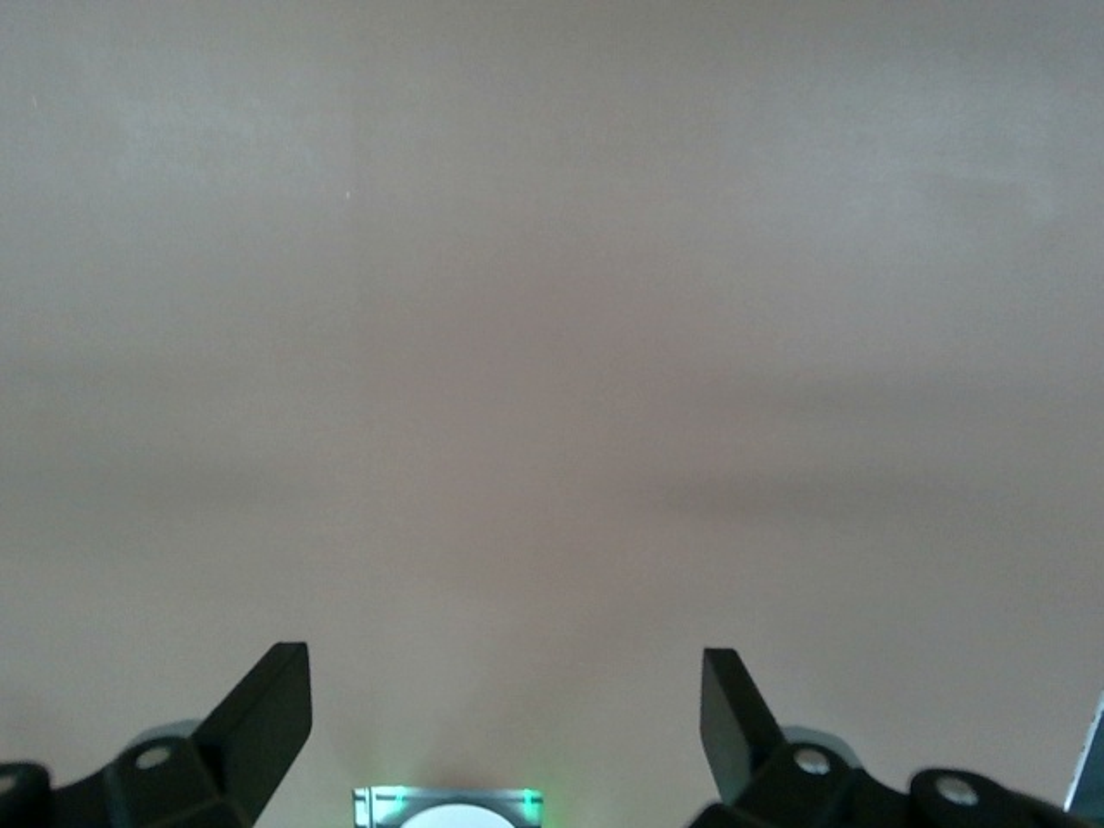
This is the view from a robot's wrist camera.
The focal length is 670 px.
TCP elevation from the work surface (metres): 0.41
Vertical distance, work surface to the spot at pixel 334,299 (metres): 0.00
